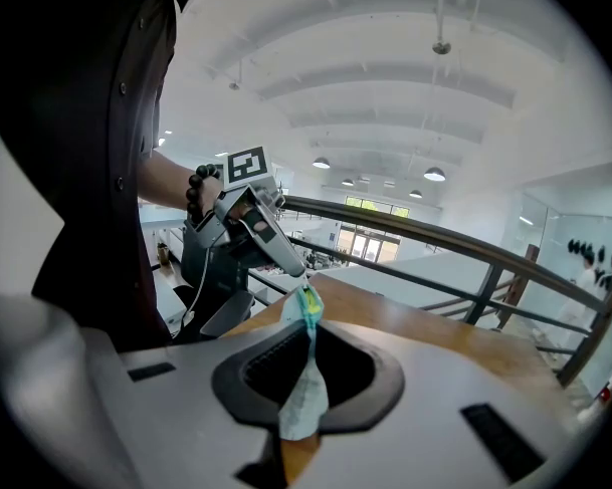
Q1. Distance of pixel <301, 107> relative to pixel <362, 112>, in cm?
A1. ~166.4cm

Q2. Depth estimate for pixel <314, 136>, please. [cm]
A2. Its depth is about 466.1cm.

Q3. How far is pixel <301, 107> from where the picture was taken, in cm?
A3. Approximately 337.9cm.

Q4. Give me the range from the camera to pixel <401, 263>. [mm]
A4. I'd estimate 1880mm.

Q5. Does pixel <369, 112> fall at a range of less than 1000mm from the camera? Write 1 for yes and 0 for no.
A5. 0

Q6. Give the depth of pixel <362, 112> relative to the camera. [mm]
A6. That's 3038mm.

